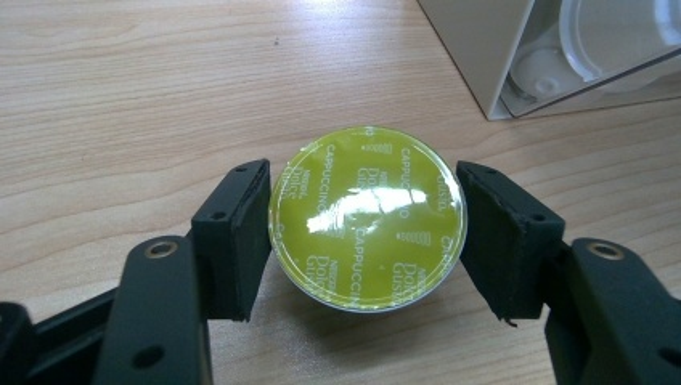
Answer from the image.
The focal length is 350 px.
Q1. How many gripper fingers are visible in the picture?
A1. Two fingers

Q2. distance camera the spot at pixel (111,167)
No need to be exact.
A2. 14 cm.

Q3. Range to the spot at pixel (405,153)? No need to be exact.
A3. 9 cm.

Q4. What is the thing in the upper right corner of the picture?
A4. A pale box with a clear front

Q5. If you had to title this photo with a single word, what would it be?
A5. Grasp

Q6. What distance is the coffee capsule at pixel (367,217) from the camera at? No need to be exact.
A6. 8 cm.

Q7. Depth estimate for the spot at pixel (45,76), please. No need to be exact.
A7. 16 cm.

